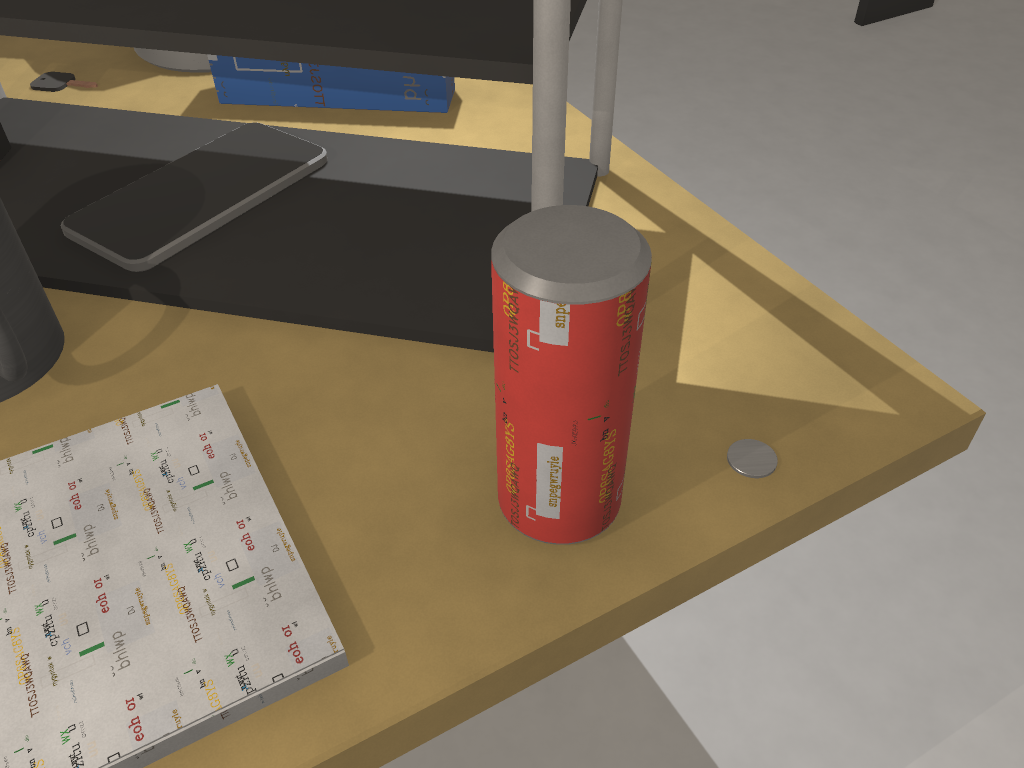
Question: How far is the phone at 192,196 from where the picture was taken in cm? Return JSON.
Answer: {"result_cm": 52.9}

Question: Which one is closer up, the can at 566,367 or the key at 58,82? Return JSON.
Answer: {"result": "can"}

Question: What's the range from the camera to the spot at pixel 420,710 in cm? Return JSON.
Answer: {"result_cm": 31.3}

Question: distance from camera to the coin at 752,458 in cm? Return JSON.
Answer: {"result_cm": 39.3}

